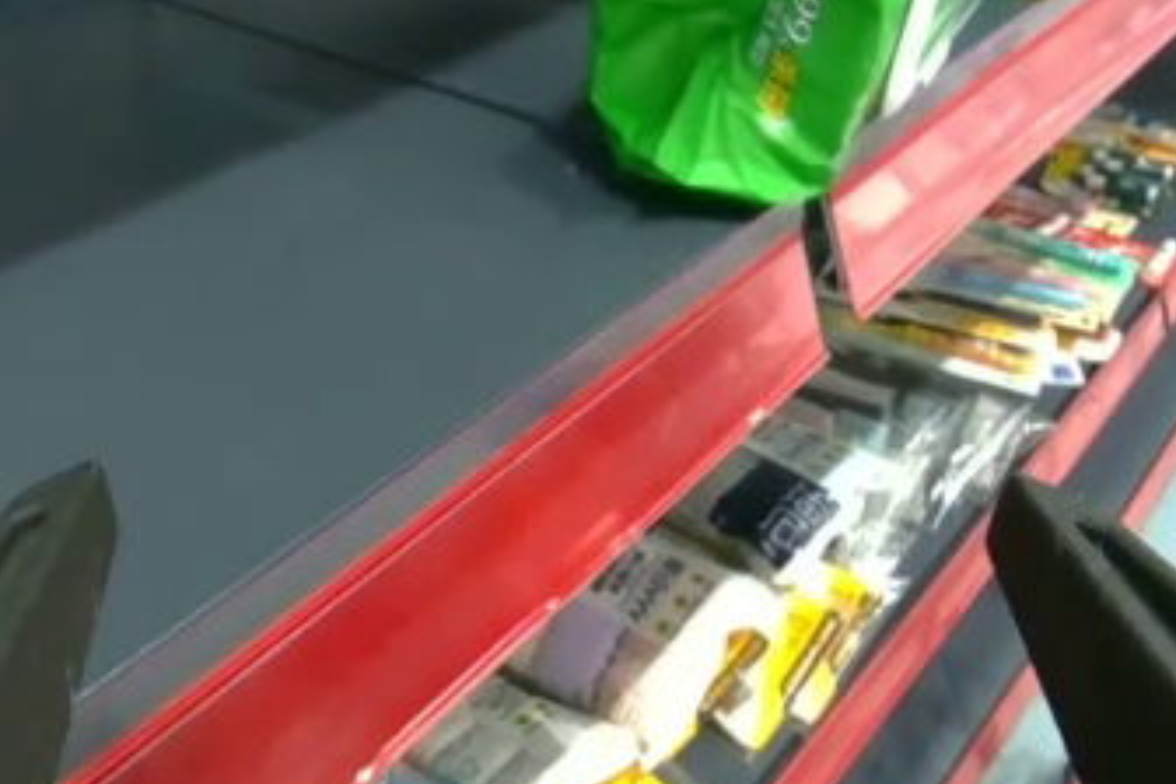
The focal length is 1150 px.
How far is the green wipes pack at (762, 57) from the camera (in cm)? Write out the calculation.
True size ≈ 7.7 cm
Opposite edges: (596, 57), (890, 57)
Apparent size = 890 - 596 = 294 px
Depth = focal length × true size / apparent size = 1150 × 7.7 / 294 = 30.1 cm
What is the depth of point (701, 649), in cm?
68.1
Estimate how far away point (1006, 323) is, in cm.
97.1
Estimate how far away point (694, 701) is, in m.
0.68
